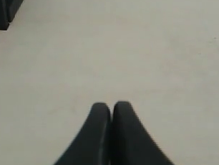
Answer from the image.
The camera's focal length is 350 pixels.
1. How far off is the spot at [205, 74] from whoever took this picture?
0.406 m.
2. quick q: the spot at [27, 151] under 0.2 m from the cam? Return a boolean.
False
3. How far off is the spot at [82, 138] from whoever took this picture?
0.093 m.
